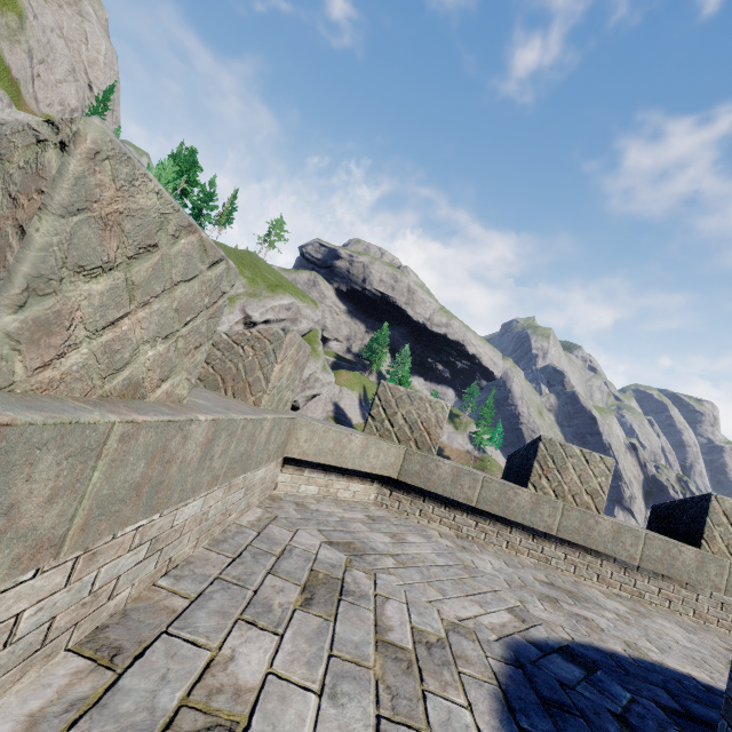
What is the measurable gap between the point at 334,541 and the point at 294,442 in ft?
4.36

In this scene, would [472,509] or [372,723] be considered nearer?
[372,723]

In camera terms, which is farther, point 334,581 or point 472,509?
point 472,509

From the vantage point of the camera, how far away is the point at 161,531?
2.09m

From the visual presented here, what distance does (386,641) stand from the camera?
248cm

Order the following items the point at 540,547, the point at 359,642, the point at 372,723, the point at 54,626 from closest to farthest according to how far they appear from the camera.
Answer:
the point at 54,626, the point at 372,723, the point at 359,642, the point at 540,547

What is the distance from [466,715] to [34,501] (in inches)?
91.8

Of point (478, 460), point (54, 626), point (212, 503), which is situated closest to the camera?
point (54, 626)

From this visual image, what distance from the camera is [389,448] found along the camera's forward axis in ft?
19.3

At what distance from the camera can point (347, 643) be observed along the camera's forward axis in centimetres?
226

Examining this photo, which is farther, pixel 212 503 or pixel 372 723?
pixel 212 503

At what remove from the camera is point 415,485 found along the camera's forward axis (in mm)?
6051

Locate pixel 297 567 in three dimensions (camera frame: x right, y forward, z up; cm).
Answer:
(-56, 299, -165)

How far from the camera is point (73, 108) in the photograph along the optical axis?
50812mm

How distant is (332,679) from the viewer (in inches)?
75.8

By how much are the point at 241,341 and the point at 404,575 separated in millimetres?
3000

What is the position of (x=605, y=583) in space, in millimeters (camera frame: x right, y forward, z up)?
(3831, 5852, -3484)

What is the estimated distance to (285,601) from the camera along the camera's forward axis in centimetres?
251

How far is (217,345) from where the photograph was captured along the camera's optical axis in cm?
418

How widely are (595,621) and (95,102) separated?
81.2 meters

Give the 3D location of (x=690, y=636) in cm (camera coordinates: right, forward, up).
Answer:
(428, 484, -357)

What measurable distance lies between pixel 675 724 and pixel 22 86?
7062cm

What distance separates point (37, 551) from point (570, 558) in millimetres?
6912
